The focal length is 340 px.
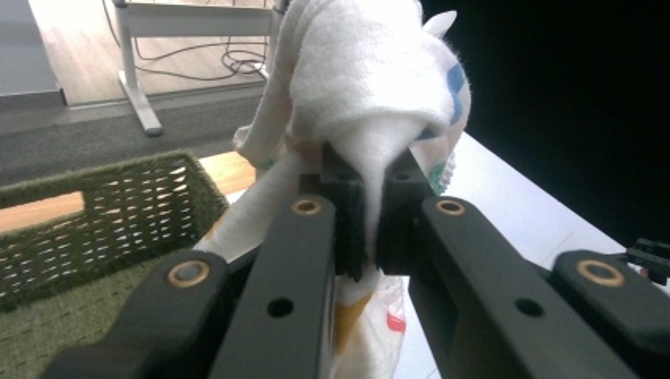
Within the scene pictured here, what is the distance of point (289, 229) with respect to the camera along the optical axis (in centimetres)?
7.1

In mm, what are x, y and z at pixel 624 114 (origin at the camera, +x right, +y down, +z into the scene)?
(527, -137, 619)

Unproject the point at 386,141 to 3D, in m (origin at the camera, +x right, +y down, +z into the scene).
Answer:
(0.014, -0.013, 0.094)

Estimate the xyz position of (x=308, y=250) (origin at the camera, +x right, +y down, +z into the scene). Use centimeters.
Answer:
(-0.5, 1.2, 6.6)

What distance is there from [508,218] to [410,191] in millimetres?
532

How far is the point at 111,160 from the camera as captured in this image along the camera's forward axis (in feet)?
4.260

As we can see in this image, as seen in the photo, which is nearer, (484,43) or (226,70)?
(484,43)

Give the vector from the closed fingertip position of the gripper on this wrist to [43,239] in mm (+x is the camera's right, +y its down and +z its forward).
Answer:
(-240, 45, 167)

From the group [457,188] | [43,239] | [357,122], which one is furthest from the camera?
[457,188]

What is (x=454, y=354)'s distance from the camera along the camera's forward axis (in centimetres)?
6.7

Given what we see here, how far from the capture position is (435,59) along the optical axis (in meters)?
0.098

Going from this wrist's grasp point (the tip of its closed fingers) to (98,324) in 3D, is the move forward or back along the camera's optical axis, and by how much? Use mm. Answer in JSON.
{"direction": "forward", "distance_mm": 179}

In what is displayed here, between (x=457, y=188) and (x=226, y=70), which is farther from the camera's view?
(x=226, y=70)

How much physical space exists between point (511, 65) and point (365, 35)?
31.93 inches

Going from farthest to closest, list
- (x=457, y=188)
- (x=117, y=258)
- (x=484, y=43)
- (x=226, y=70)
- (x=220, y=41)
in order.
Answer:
(x=220, y=41) > (x=226, y=70) > (x=484, y=43) > (x=457, y=188) > (x=117, y=258)

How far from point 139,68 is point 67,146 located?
2.326ft

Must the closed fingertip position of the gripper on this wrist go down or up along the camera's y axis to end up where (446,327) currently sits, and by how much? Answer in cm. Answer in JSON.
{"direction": "down", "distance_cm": 3.4}

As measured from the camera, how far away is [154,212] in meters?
0.324

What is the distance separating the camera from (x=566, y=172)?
0.727 metres

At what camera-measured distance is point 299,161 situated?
0.113m

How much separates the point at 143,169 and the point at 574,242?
61.7 cm

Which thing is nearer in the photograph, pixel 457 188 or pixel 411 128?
pixel 411 128

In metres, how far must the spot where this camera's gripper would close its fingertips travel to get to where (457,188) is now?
0.504

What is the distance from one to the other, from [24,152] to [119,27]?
60.6 centimetres

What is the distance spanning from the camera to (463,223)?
0.073 meters

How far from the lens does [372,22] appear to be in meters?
0.094

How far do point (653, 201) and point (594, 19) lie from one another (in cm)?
34.8
